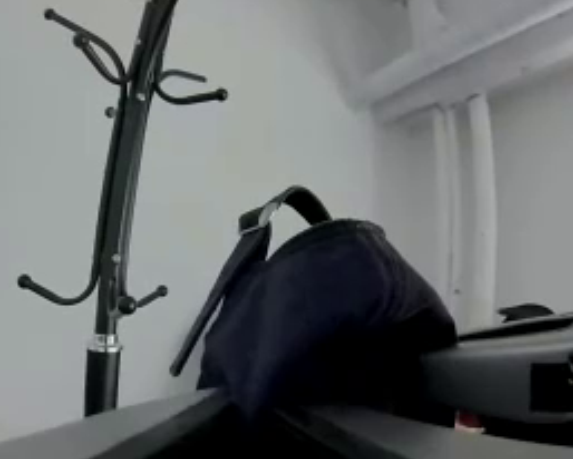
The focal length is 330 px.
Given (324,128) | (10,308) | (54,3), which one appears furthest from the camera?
(324,128)

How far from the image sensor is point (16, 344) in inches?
31.68

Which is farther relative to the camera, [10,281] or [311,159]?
[311,159]

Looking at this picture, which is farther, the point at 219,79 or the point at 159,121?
the point at 219,79

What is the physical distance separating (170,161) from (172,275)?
40.5 cm

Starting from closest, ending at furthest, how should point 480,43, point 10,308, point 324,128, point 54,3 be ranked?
point 10,308 < point 54,3 < point 480,43 < point 324,128

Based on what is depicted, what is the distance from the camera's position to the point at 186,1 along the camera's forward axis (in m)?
1.209

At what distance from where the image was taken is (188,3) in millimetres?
1214

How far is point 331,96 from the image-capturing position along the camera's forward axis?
1.605m

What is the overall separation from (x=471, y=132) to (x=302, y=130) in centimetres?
78.2

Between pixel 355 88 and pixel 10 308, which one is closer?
pixel 10 308

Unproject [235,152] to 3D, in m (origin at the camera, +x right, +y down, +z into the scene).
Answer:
(-0.197, -0.303, 1.284)

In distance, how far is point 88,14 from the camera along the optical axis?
3.244 feet

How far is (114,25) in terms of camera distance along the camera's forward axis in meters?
1.045

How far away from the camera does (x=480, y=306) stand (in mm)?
1299

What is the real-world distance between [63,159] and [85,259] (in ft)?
1.107

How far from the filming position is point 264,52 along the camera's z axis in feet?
4.604

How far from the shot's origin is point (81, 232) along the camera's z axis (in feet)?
3.115

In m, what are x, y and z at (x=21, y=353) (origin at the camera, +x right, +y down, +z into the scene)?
(-0.798, 0.388, 0.808)

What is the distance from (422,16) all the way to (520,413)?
1752 mm

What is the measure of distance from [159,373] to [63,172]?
0.747m

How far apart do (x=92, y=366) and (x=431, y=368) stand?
0.445 m

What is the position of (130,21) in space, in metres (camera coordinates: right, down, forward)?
(-0.580, -0.808, 1.078)
